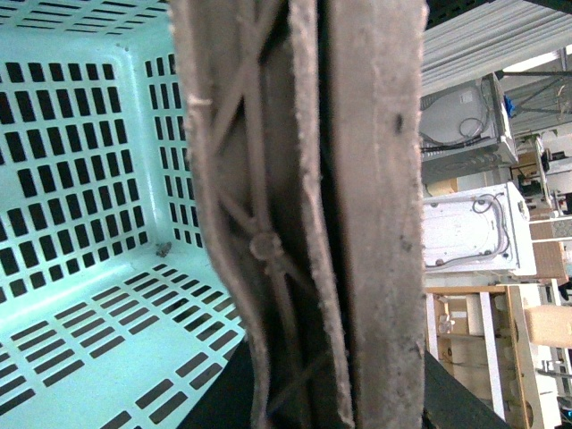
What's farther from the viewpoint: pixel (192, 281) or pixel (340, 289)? pixel (192, 281)
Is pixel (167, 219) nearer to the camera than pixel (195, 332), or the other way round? pixel (195, 332)
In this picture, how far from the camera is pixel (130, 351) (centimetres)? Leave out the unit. 25.3
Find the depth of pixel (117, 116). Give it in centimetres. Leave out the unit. 30.3
